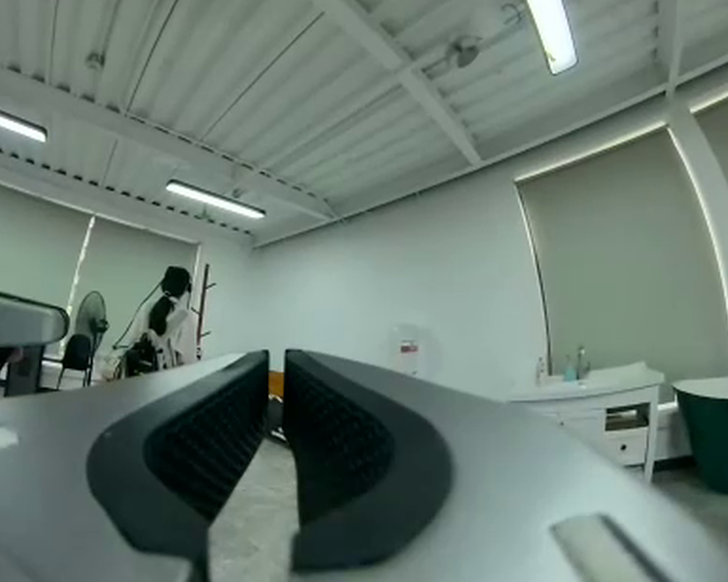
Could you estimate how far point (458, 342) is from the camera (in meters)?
2.698

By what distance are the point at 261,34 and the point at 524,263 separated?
2.618 m

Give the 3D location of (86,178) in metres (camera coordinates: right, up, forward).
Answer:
(-3.402, 1.219, 2.259)

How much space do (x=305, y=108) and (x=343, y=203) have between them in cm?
160.2

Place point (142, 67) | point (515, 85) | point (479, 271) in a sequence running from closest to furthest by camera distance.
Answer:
point (142, 67)
point (515, 85)
point (479, 271)

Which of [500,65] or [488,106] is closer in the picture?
[500,65]

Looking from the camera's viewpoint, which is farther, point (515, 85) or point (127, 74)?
point (515, 85)

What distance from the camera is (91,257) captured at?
265.6 centimetres

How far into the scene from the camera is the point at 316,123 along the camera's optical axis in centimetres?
201.9

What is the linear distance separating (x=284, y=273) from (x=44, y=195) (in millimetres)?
3563

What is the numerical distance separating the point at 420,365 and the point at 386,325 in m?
0.556

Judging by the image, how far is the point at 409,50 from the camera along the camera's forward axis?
4.695 ft

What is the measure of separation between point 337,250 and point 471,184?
173.1 cm

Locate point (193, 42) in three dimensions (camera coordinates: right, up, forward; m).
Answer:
(-0.947, 1.462, 1.063)

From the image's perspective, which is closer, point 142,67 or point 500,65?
point 142,67

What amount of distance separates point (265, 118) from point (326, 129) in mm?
520

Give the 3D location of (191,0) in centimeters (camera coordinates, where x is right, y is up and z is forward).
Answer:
(-82.0, 150.9, 80.6)

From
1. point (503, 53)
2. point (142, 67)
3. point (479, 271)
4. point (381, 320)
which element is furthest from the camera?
point (381, 320)

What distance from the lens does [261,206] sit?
3.481 meters

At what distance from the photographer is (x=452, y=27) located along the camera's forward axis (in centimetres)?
128.7

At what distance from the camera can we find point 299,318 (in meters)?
3.817

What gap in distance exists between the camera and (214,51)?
1.175 m

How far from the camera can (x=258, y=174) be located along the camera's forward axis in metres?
2.610
